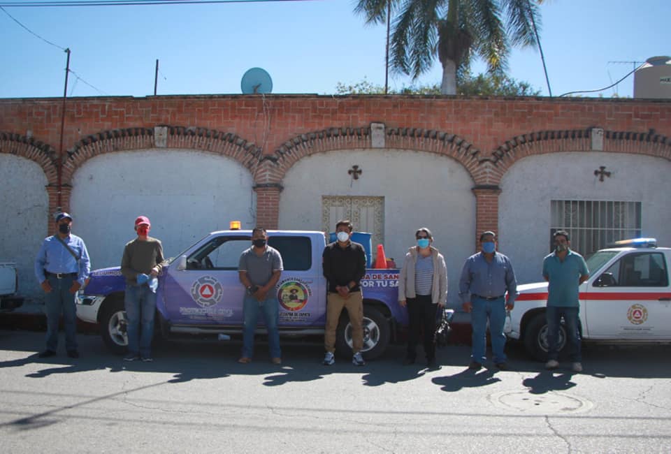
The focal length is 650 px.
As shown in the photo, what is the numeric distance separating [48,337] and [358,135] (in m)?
6.86

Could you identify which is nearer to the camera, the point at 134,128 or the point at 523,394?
the point at 523,394

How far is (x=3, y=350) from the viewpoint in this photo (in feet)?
29.4

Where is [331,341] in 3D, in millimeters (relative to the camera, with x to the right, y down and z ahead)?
(-50, 1491, 8367)

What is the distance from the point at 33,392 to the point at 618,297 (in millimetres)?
7257

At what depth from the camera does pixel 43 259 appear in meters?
8.48

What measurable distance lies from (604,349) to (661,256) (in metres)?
1.87

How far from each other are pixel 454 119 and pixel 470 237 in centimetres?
237

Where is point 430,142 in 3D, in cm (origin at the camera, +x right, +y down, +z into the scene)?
(187, -168, 1273)

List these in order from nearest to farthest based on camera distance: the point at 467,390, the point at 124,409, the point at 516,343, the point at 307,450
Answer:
1. the point at 307,450
2. the point at 124,409
3. the point at 467,390
4. the point at 516,343

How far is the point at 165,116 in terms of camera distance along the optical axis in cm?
1308

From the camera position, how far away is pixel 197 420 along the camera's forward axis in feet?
18.2

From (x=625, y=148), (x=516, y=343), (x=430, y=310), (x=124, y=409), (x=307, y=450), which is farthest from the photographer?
(x=625, y=148)

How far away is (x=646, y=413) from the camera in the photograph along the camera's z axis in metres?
6.05

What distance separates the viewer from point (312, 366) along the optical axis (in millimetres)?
8273

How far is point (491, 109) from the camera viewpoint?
42.0 feet

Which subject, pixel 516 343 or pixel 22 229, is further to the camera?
pixel 22 229

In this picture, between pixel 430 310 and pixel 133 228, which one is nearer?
pixel 430 310

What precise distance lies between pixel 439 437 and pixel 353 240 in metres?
4.48

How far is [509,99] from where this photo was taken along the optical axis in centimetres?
1286

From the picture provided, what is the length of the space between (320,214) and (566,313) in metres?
5.73

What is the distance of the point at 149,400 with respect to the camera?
20.4 ft

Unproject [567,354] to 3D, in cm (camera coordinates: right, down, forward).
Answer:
(314, 173, 873)
